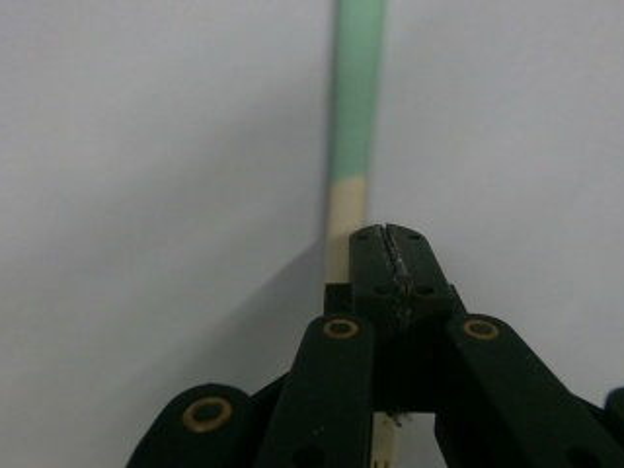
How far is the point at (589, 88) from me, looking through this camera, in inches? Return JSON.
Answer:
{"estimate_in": 4.9}
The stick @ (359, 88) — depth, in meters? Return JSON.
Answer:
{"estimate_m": 0.128}
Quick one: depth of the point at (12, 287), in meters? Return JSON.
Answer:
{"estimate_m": 0.129}
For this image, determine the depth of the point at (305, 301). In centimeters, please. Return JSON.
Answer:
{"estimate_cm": 11.6}
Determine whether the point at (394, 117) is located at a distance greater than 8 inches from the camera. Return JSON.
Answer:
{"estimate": false}
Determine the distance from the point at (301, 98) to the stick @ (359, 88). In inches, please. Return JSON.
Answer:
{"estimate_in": 0.7}
